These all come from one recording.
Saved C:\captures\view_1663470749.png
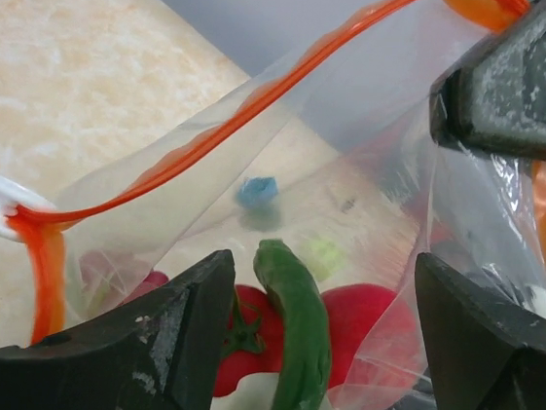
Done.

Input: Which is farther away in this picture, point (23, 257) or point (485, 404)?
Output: point (23, 257)
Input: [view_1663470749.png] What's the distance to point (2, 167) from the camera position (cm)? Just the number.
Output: 36.7
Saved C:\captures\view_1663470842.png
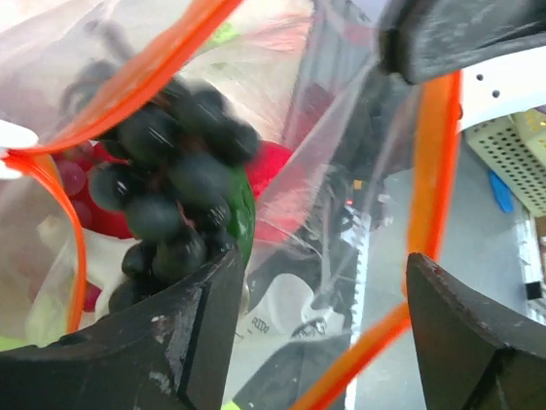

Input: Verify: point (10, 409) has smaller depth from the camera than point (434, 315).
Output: Yes
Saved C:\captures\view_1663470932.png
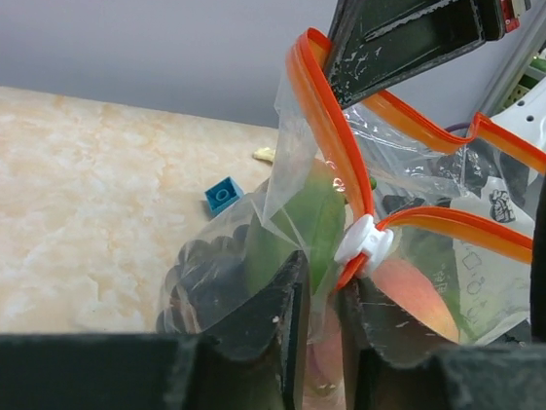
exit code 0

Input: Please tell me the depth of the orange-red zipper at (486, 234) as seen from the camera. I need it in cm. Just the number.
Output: 14.2
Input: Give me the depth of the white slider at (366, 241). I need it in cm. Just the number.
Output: 11.5
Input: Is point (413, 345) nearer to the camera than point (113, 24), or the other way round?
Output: point (413, 345)
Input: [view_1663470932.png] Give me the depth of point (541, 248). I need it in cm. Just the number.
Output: 9.1
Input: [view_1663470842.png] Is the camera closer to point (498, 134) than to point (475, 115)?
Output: No
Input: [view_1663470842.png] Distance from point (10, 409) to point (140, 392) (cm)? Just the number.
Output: 2.6
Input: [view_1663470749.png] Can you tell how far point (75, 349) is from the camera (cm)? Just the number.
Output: 6.9
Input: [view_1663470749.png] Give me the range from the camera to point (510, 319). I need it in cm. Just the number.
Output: 8.0
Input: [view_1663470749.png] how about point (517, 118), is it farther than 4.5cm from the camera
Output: Yes
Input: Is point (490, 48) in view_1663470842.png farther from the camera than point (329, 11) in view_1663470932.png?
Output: No
